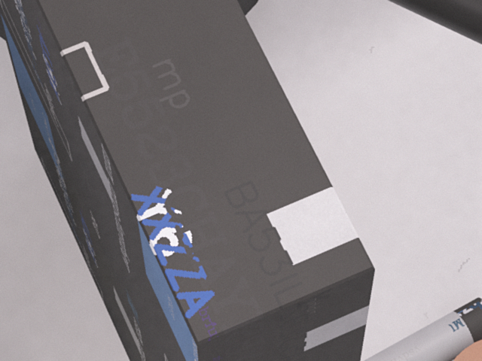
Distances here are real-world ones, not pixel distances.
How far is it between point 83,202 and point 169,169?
16.4cm

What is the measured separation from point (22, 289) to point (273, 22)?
0.17 m

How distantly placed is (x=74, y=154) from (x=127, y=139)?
11.0cm

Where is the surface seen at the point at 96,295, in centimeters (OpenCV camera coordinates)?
(-6.3, 5.1, 82.8)

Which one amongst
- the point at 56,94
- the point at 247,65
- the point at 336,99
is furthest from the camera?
the point at 336,99

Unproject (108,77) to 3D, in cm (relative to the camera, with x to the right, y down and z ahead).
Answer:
(-4.0, -3.1, 56.0)

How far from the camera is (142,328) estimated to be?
2.232 ft

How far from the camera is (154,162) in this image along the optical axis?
21.61 inches

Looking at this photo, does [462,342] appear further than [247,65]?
Yes

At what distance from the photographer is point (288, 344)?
1.851 feet

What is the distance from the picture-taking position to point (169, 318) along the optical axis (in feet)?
1.88

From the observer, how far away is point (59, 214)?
2.768 ft

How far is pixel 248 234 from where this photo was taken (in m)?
0.54

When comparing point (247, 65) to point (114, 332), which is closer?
point (247, 65)

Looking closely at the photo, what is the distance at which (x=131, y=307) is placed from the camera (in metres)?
0.69

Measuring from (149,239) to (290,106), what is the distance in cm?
5.9

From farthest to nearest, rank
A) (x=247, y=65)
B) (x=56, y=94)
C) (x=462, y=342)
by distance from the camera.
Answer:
1. (x=462, y=342)
2. (x=56, y=94)
3. (x=247, y=65)

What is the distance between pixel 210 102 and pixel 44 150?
256 millimetres

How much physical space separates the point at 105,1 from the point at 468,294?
0.31m

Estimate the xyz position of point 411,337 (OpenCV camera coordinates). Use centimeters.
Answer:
(7.3, 6.7, 80.3)

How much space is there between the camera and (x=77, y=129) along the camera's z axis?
610mm

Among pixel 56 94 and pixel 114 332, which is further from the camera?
pixel 114 332

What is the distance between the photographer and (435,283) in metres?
0.83
